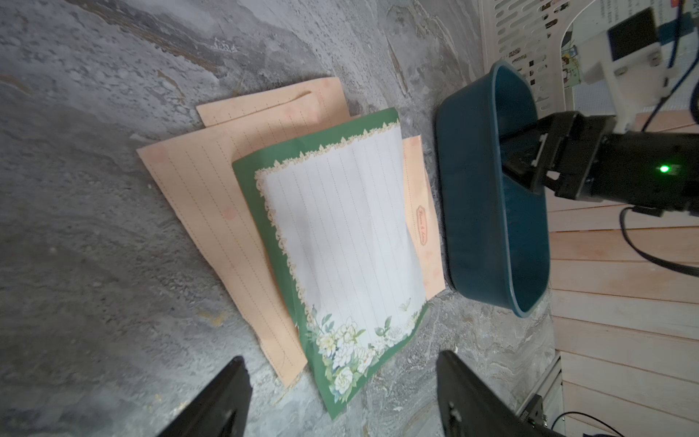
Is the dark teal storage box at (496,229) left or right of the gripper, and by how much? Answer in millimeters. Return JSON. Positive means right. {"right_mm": 138}
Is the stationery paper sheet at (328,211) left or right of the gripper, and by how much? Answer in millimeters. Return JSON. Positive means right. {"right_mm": -9}
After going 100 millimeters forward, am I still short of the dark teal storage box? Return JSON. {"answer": true}
